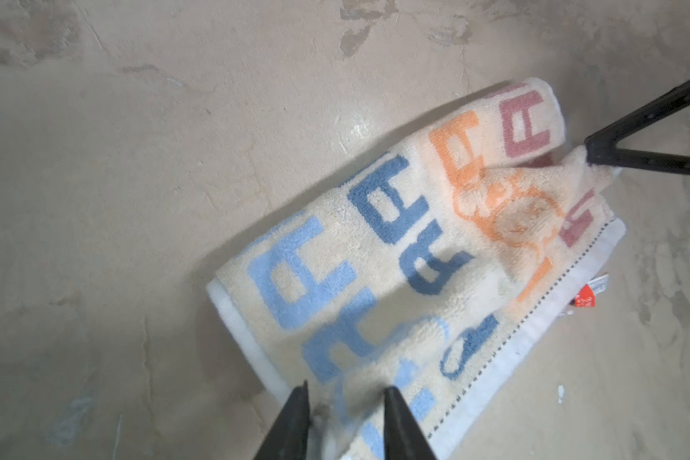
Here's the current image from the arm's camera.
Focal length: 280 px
Shift the hand to face the lettered towel near (395,243): how much over and up or down?
(a) 2.6 cm right and 2.0 cm down (b) 2.6 cm left and 2.0 cm up (c) 2.6 cm left and 2.0 cm down (d) 2.6 cm right and 2.0 cm up

d

Is the gripper going to be short of the lettered towel near (395,243) even after moving 9.4 cm in the direction it points?
(a) Yes (b) No

b

